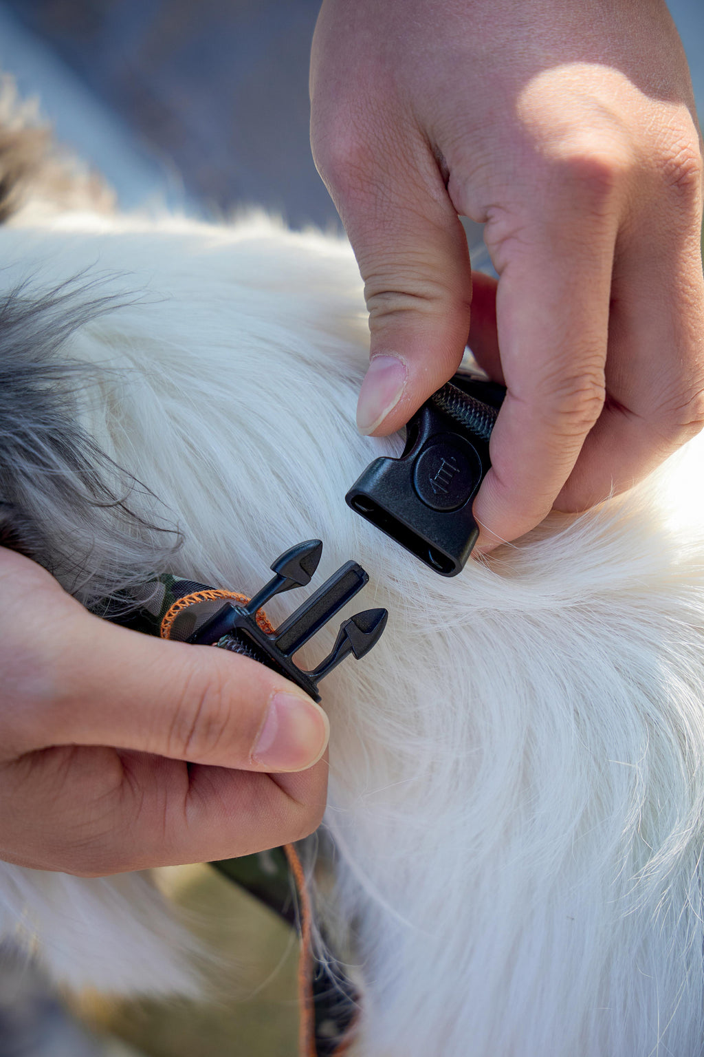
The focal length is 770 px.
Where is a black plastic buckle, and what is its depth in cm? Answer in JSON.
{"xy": [434, 475], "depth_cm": 14.8}
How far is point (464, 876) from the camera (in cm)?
16.1
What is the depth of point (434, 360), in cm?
14.9
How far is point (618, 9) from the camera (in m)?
0.146
